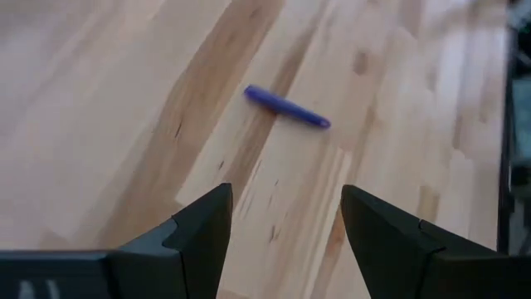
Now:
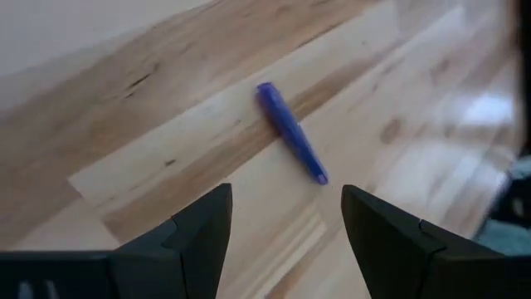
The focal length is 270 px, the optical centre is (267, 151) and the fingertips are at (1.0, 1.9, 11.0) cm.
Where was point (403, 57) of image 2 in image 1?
[336, 8]
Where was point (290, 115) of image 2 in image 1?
[276, 97]
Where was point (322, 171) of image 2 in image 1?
[321, 118]
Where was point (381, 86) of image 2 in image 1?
[331, 36]
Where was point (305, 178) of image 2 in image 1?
[312, 129]
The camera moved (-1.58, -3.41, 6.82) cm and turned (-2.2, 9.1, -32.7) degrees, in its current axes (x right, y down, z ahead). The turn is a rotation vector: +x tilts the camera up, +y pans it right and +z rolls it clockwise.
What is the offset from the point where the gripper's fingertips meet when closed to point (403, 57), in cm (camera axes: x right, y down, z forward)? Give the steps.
Same point in image 1: (336, 8)
Lens distortion: small
With the camera's turn undone = (336, 8) rotated by (2.2, -9.1, 32.7) degrees = (361, 49)
Shift in x = 361 - 403 = -42 px
Pixels from centre = 361 - 267 = 94 px
Depth = (focal length * move right - pixels from centre * move ahead) / shift = (270 * (-1.58) - 94 * 6.82) / (-42) = (-426.6 - 641.08) / (-42) = -1067.68 / (-42) = 25.4 cm
Right of the camera ≈ 12.9 cm
Down from the camera ≈ -9.0 cm
From the fingertips = (right, down, depth) - fingertips = (12.9, -9.0, 25.4) - (1.0, 1.9, 11.0) = (11.9, -10.9, 14.4) cm
Would closing now pinch that exact spot? no
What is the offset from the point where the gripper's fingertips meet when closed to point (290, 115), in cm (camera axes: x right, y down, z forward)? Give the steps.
Same point in image 1: (276, 97)
Lens distortion: small
With the camera's turn undone = (276, 97) rotated by (2.2, -9.1, 32.7) degrees = (266, 88)
Shift in y = 88 - 115 = -27 px
Pixels from centre = 88 - 151 = -63 px
Depth = (focal length * move down - pixels from centre * move ahead) / shift = (270 * (-3.41) - (-63) * 6.82) / (-27) = (-920.7 - (-429.66)) / (-27) = -491.04 / (-27) = 18.2 cm
Right of the camera = (x - centre x) * depth / focal length = (290 - 267) * 18.2 / 270 = 1.6 cm
Down from the camera = (y - centre y) * depth / focal length = (115 - 151) * 18.2 / 270 = -2.4 cm
From the fingertips = (right, down, depth) - fingertips = (1.6, -2.4, 18.2) - (1.0, 1.9, 11.0) = (0.6, -4.3, 7.2) cm
Would closing now pinch that exact spot? no
